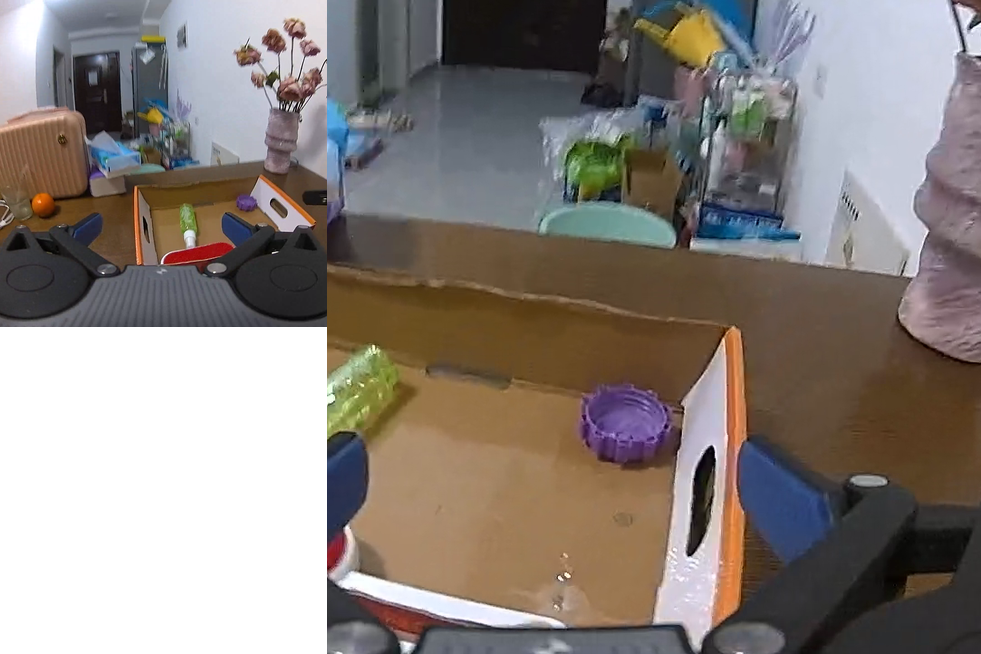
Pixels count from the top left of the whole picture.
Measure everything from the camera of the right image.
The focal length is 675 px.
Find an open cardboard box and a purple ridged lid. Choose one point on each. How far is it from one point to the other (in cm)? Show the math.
Open cardboard box: at (698, 437), depth: about 35.2 cm
Purple ridged lid: at (627, 422), depth: about 38.2 cm
Difference in the image plane: about 3.6 cm
Depth difference = 38.2 - 35.2 = 3.0 cm
Total distance = sqrt(difference in the image plane^2 + depth difference^2) = sqrt(3.6^2 + 3.0^2) = 4.7 cm
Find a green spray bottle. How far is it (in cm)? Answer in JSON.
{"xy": [350, 392], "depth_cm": 37.4}
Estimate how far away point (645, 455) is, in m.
0.37
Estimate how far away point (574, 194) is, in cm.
255.6
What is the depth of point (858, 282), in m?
0.59
